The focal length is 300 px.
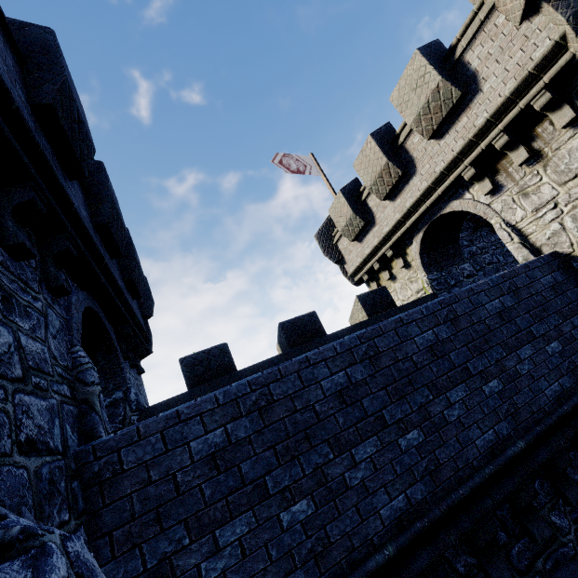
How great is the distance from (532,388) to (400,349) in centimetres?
254

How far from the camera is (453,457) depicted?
4.30m

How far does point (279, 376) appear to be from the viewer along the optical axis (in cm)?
420

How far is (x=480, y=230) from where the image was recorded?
15003mm

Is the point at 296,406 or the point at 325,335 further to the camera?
the point at 325,335

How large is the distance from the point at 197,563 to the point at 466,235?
52.4ft

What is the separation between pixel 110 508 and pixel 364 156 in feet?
36.2

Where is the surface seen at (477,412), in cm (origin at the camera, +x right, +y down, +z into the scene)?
(298, 196, 471)

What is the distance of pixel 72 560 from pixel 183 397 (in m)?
5.41

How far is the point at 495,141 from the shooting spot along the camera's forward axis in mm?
7273

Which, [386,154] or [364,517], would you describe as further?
[386,154]

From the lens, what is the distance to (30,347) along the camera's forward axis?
9.97 ft

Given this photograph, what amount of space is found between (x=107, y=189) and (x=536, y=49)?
9.42 metres

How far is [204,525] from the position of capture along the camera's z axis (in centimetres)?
329

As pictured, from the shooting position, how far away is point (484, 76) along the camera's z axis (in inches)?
277

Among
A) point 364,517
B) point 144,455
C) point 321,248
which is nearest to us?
point 144,455

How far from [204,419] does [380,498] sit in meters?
2.49

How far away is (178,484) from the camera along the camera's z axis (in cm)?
339

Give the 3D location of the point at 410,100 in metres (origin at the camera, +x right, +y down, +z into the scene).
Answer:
(3.38, -5.21, 8.30)

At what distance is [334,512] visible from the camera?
11.9 feet

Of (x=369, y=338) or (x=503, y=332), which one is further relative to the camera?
(x=503, y=332)

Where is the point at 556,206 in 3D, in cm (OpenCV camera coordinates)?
(615, -190, 687)

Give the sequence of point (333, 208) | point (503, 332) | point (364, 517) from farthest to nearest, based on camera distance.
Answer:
point (333, 208)
point (503, 332)
point (364, 517)
